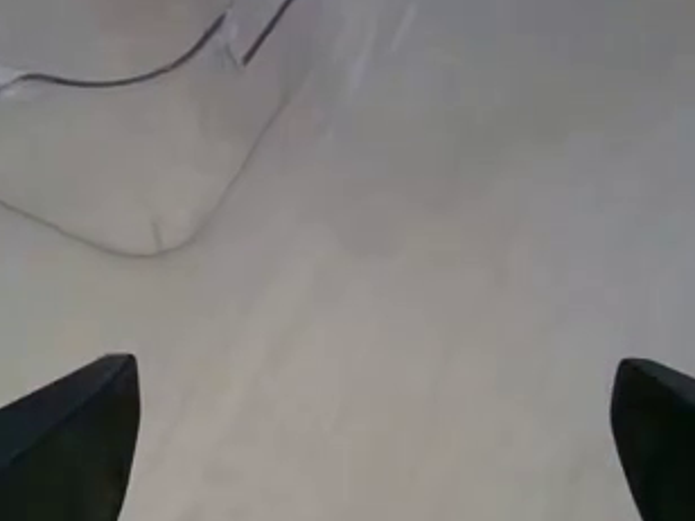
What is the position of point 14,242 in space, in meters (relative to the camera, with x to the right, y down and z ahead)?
(-0.130, -0.007, 0.274)

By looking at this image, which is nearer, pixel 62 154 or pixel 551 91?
pixel 62 154

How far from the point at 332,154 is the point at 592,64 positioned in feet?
0.463

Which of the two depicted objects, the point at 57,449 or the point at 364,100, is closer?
the point at 57,449

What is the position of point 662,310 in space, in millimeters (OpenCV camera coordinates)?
(121, 19, 294)

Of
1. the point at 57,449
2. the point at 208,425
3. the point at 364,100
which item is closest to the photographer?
the point at 57,449

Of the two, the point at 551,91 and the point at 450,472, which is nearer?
the point at 450,472

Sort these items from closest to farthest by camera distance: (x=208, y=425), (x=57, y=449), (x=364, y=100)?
(x=57, y=449)
(x=208, y=425)
(x=364, y=100)

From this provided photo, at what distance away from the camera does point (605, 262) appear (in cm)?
30.2

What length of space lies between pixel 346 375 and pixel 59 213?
131mm

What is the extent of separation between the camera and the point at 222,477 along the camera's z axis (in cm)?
23.9

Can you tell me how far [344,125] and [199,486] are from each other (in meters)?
0.166

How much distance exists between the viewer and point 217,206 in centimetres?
29.3

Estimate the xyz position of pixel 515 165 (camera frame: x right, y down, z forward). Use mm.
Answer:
(72, -41, 322)

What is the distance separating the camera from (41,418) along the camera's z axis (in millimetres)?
80

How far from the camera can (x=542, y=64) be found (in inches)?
14.07

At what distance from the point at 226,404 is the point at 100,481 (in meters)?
0.164

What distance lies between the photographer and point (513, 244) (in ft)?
0.987

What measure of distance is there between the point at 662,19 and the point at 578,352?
0.669 feet

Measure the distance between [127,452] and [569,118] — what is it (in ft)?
0.944

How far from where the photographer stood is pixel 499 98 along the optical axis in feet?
1.123

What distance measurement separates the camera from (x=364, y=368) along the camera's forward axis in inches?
10.45

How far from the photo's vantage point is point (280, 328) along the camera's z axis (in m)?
0.269
